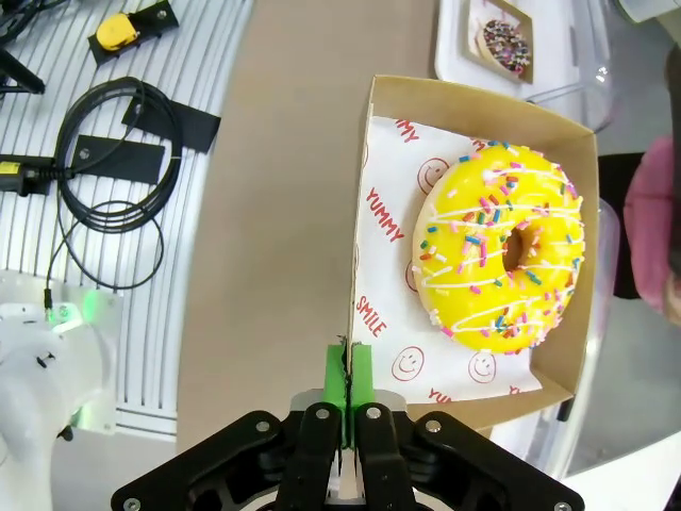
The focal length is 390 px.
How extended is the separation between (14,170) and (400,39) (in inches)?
23.62

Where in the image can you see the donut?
(500, 248)

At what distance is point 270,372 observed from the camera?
1.478 feet

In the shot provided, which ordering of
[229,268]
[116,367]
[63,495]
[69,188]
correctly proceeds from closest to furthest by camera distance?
[229,268]
[69,188]
[116,367]
[63,495]

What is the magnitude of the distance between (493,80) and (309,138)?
30.2 centimetres

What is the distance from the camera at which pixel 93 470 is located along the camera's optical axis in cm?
75.6

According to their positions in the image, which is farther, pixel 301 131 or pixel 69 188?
pixel 69 188

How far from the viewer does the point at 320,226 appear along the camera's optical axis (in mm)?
457

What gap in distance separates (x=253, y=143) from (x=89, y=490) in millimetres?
1023

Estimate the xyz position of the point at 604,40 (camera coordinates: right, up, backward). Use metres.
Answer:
(0.347, 0.292, -0.355)

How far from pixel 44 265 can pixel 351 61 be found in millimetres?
547

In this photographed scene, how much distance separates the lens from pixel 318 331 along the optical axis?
46.5 centimetres

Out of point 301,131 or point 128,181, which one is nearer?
point 301,131

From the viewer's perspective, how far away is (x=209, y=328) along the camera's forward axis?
42.7cm

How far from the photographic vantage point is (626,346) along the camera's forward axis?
196.8cm

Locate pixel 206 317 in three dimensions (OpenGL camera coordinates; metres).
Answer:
(-0.156, -0.063, -0.426)

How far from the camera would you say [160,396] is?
1.809 ft

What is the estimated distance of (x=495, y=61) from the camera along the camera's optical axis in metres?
0.482
